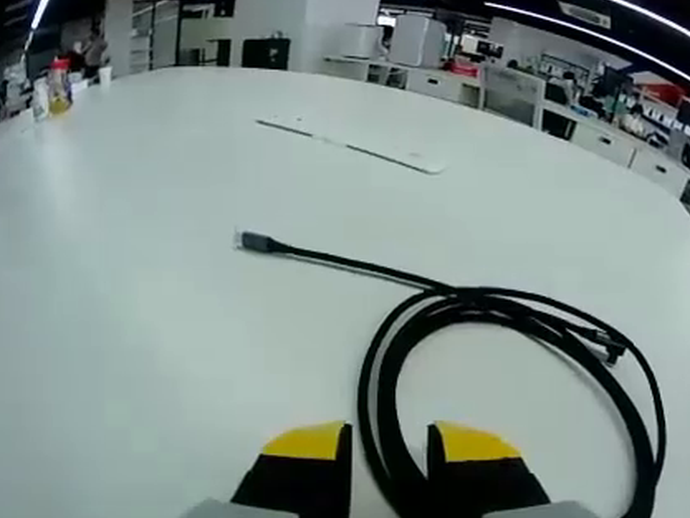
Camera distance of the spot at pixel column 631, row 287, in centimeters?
22.6
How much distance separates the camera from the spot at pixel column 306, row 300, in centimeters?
19.2
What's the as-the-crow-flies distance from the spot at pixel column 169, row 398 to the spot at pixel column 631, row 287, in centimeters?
34.0
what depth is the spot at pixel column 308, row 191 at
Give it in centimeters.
30.5
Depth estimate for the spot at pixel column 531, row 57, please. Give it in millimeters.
4605
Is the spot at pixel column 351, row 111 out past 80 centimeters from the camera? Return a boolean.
false
